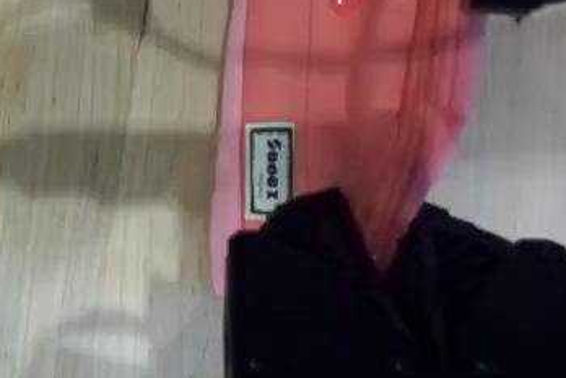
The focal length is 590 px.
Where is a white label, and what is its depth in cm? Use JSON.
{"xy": [267, 170], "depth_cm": 22.0}
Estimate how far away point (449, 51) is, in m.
0.20
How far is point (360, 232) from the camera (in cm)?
17.2
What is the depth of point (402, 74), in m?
0.20
